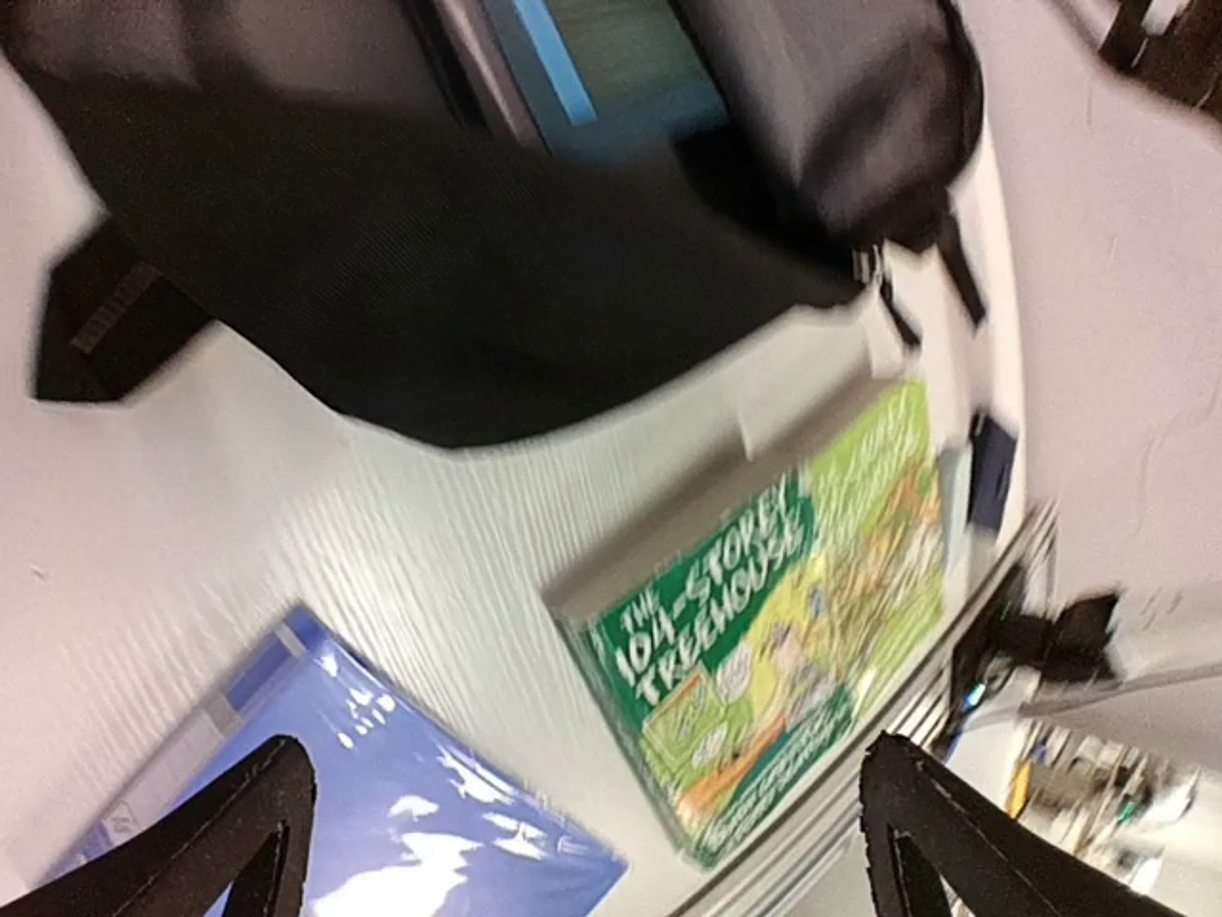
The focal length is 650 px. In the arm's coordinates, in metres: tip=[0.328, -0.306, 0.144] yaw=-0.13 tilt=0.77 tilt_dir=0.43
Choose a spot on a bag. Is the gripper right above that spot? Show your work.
Bag: at (854, 96)
Spot straight below the gripper: (334, 582)
Error right in the picture ≈ 0.165 m
Error up in the picture ≈ 0.180 m
Picture right, in the arm's axes = (cos(yaw), sin(yaw)) = (cos(-0.13), sin(-0.13)) = (0.992, -0.130)
Picture up, in the arm's axes = (-sin(yaw), cos(yaw)) = (0.130, 0.992)
Move = error right × picture right + error up × picture up = 0.165 × (0.992, -0.130) + 0.180 × (0.130, 0.992) = (0.187, 0.157) m
New position = tip + move = (0.328, -0.306) + (0.187, 0.157) = (0.515, -0.149) m
Length of the move = √(0.187² + 0.157²) = 0.244 m
Lined up (within 0.02 m)? 0.244 ≥ 0.02, so no
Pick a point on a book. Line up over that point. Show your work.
Book: at (732, 658)
Spot straight below the gripper: (334, 582)
Error right in the picture ≈ 0.169 m
Error up in the picture ≈ -0.061 m
Picture right, in the arm's axes = (cos(yaw), sin(yaw)) = (cos(-0.13), sin(-0.13)) = (0.992, -0.130)
Picture up, in the arm's axes = (-sin(yaw), cos(yaw)) = (0.130, 0.992)
Move = error right × picture right + error up × picture up = 0.169 × (0.992, -0.130) + (-0.061) × (0.130, 0.992) = (0.160, -0.082) m
New position = tip + move = (0.328, -0.306) + (0.160, -0.082) = (0.488, -0.388) m
Length of the move = √(0.160² + (-0.082)²) = 0.180 m
Lined up before the move (within 0.02 m)? 0.180 ≥ 0.02, so no
